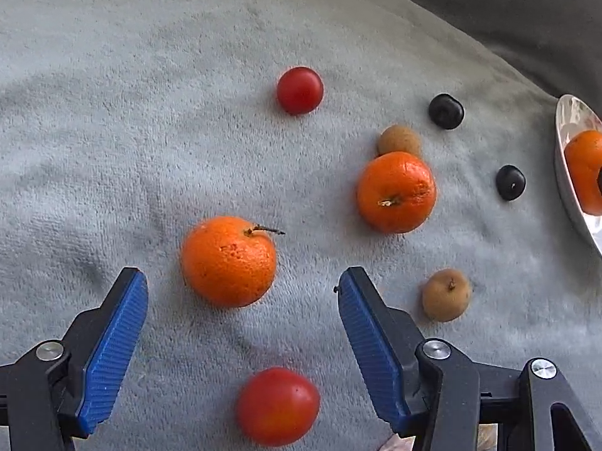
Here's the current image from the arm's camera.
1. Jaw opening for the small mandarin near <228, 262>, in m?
Close to 0.038 m.
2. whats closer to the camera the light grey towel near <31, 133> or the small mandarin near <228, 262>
The small mandarin sits closer.
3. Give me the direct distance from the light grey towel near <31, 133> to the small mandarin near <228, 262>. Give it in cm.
Estimated: 11.1 cm.
